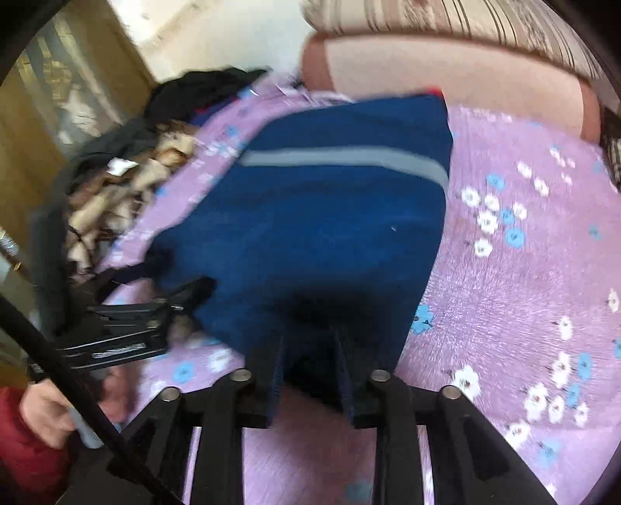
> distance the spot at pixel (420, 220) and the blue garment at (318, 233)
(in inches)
2.9 in
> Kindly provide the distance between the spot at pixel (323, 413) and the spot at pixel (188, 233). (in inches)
8.2 in
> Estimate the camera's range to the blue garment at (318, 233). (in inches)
6.4 in
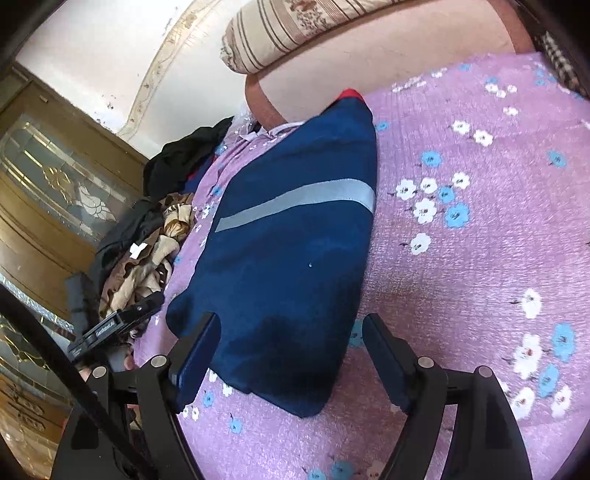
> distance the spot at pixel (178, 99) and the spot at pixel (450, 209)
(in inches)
42.9 in
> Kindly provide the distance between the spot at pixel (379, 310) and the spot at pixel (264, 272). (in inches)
4.2 in
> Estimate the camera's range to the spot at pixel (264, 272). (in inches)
8.2 in
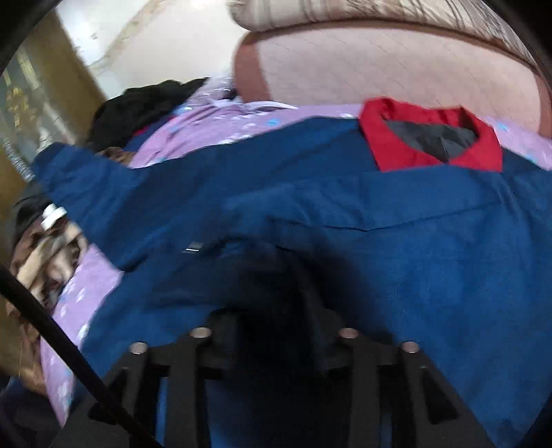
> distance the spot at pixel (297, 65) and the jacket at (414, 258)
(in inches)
16.4 in
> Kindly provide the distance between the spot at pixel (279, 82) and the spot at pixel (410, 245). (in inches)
16.4 in
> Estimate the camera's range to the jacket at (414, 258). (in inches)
5.1 in
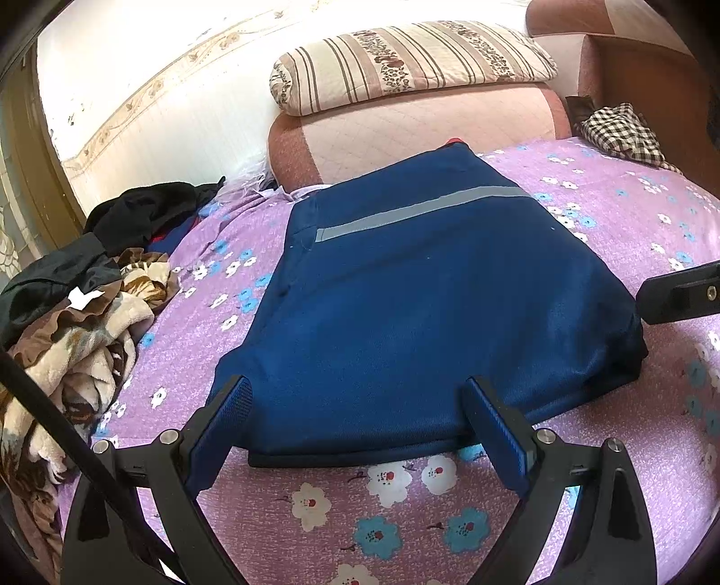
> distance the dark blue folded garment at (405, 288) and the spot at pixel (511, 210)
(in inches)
4.9 in
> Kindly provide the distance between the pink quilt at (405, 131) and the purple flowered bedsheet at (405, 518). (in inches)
23.9 in
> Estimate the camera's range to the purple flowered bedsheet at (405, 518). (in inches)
3.8 in
